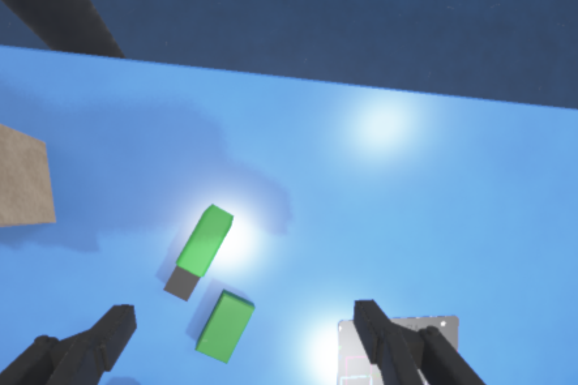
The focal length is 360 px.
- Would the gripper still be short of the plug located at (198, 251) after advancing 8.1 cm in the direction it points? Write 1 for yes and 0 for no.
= 0
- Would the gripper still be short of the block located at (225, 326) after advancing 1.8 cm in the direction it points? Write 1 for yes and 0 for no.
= 1
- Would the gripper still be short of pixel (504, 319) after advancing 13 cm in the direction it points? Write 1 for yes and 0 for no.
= 0
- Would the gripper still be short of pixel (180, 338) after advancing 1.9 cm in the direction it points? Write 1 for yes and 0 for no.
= 1
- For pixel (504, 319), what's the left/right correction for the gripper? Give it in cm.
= right 17.6
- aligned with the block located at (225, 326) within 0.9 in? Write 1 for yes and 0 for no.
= 0
